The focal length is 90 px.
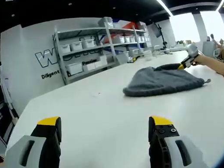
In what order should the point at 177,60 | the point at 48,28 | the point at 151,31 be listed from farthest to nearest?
the point at 151,31
the point at 48,28
the point at 177,60

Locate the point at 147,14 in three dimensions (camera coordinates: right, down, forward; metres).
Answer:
(2.017, -3.632, 3.560)

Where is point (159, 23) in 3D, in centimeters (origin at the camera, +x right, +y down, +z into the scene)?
(331.5, -396.5, 462.5)

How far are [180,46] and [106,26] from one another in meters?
2.802

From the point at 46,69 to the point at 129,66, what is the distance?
2.197 meters

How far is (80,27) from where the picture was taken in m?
2.488

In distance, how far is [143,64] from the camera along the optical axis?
3.122ft

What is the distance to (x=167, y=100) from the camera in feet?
0.812

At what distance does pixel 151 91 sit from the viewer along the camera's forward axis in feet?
1.001

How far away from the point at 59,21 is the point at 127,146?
3.254 metres

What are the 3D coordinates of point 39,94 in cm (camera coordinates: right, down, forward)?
(-192.1, 31.9, 189.6)

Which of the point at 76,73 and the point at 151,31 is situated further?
the point at 151,31

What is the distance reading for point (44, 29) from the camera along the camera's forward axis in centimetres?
176.9

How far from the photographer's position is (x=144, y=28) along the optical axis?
4065mm

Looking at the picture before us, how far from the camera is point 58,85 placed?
2257 mm

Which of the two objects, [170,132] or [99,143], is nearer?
[170,132]

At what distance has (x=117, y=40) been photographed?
2956 mm

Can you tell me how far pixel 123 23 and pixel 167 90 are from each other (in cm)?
461.4

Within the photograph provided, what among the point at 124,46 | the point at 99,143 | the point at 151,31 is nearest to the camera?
the point at 99,143

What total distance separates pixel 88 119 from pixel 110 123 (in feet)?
0.248

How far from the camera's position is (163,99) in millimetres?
260

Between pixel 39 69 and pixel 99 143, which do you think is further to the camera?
pixel 39 69

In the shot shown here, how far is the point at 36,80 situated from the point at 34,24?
1.686 metres
